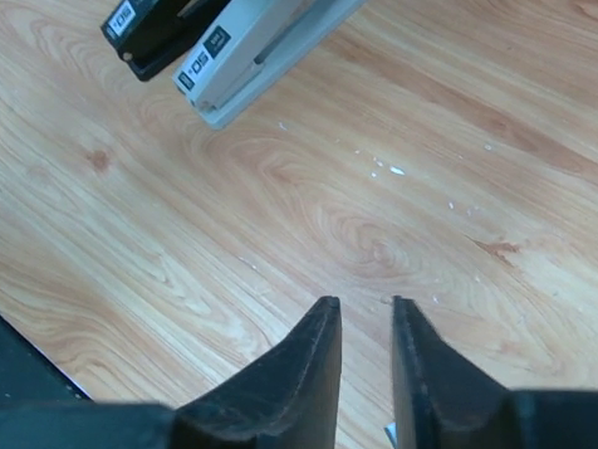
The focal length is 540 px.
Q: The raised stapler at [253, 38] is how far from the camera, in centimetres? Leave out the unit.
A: 32.0
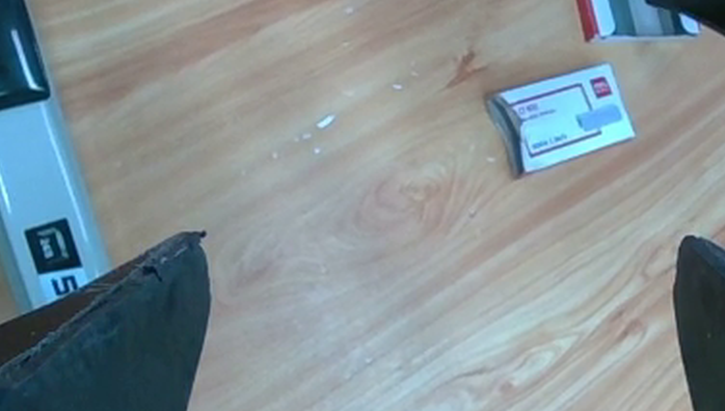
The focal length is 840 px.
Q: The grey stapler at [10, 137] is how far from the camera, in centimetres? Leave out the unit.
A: 26.9
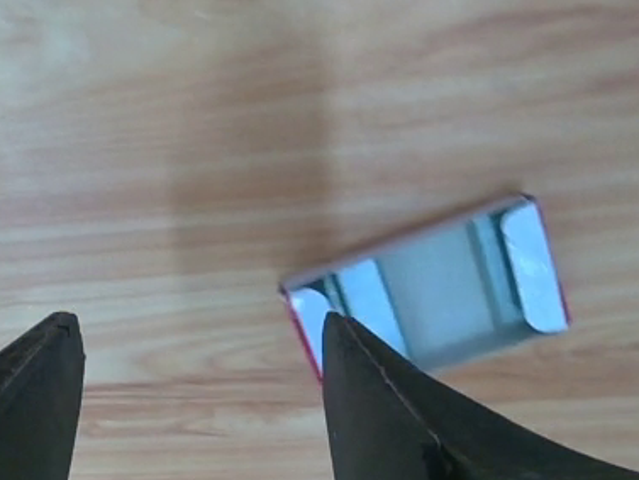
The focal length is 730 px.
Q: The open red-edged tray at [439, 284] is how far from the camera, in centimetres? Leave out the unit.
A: 20.5
